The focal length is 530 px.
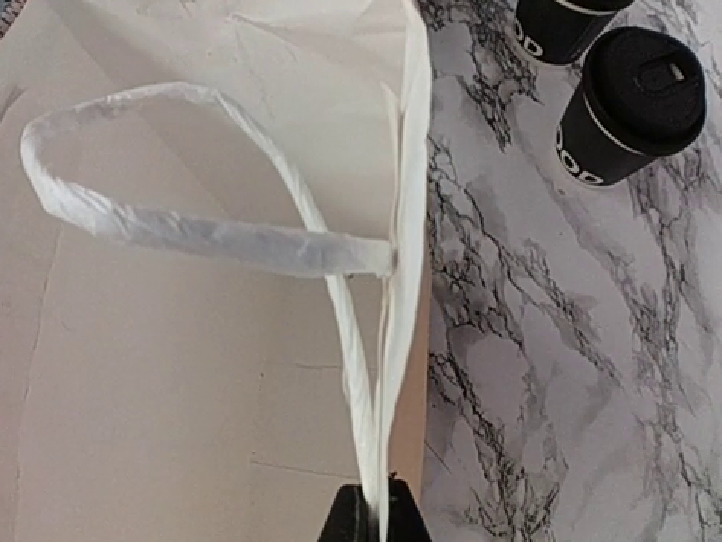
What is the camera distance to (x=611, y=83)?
27.2 cm

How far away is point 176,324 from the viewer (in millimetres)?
179

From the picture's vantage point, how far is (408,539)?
7.4 cm

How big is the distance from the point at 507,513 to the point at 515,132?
288 mm

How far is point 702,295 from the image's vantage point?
0.366m

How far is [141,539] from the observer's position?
15.0 cm

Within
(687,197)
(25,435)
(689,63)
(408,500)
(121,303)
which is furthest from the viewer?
(687,197)

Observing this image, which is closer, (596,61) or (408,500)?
(408,500)

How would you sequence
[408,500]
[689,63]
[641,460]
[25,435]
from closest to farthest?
[408,500] → [25,435] → [689,63] → [641,460]

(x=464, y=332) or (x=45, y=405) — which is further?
(x=464, y=332)

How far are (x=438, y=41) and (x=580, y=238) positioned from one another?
0.200 meters

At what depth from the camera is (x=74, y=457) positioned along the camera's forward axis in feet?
0.434

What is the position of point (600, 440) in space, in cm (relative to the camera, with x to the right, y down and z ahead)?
(17.5, 12.6, 34.7)

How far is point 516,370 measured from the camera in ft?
1.175

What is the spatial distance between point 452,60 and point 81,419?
381mm

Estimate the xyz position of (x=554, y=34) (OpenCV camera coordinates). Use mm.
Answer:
(146, -176, 349)

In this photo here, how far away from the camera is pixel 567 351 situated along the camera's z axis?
360mm

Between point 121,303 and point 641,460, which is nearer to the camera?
point 121,303

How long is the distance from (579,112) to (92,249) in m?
0.297

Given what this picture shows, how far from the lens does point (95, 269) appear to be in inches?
5.75

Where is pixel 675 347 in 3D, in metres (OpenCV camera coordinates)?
(0.244, 0.063, 0.359)

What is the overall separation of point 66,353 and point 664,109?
320mm

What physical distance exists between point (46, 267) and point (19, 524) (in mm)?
72
